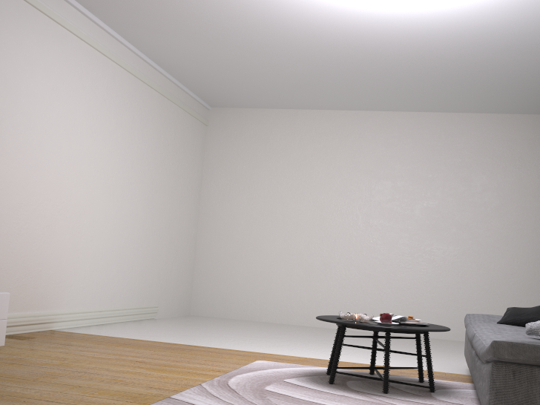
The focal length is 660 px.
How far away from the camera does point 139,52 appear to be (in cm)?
789

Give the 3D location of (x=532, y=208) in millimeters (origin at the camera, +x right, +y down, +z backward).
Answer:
(3617, 86, -8928)

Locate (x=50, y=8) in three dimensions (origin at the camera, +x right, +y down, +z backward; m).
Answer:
(-2.02, -1.78, -6.22)

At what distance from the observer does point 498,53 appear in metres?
6.90

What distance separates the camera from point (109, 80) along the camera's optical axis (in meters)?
7.33

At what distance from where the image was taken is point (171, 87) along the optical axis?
8939 mm

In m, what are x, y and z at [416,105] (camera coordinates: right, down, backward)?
(2.04, -1.35, -9.17)

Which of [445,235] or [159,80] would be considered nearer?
[159,80]

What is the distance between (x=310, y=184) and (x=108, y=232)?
3.39 m

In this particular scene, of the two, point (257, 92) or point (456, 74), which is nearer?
point (456, 74)

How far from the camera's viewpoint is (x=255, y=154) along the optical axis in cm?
1003

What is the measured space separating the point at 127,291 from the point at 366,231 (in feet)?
11.6

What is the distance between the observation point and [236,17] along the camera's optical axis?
658 centimetres

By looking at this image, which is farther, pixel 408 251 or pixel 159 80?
pixel 408 251

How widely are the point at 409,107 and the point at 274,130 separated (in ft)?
6.75

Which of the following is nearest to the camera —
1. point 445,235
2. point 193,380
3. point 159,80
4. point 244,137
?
point 193,380

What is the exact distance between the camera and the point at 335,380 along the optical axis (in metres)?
4.55

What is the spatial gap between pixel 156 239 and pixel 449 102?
4.33 metres

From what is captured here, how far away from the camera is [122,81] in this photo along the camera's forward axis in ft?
25.0

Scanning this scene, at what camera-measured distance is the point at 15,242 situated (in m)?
5.86

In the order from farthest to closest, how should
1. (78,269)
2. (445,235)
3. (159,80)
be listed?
(445,235) > (159,80) > (78,269)

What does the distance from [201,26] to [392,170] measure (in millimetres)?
3819

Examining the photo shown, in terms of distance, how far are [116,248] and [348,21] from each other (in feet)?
11.9
